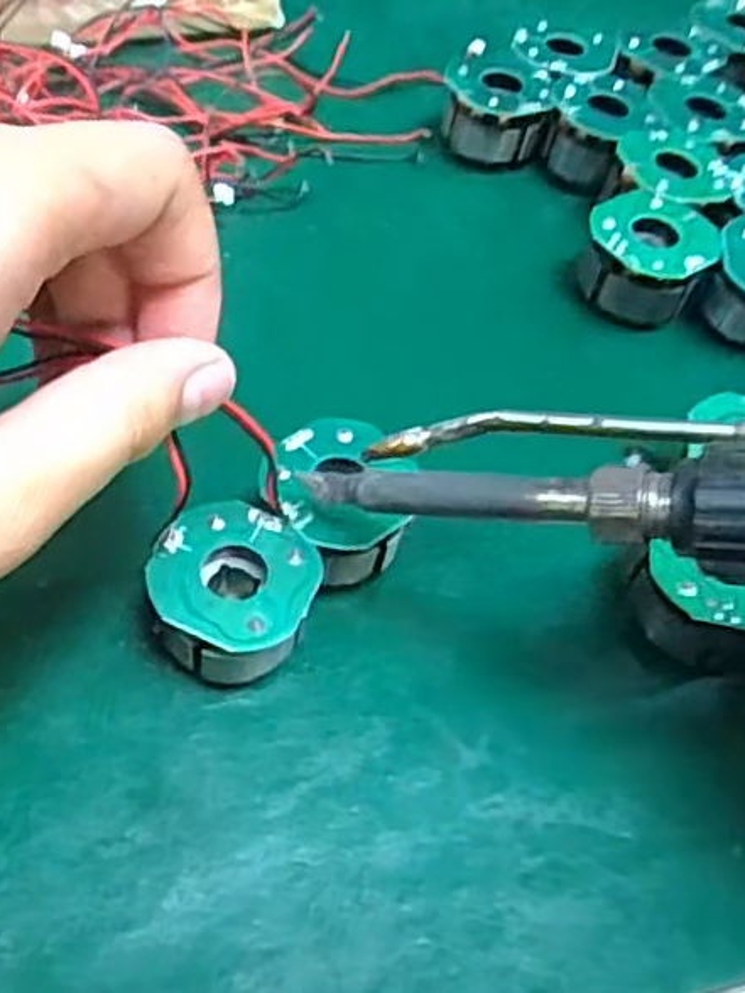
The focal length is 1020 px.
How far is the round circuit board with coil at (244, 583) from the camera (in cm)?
19.9
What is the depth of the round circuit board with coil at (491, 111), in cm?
30.0
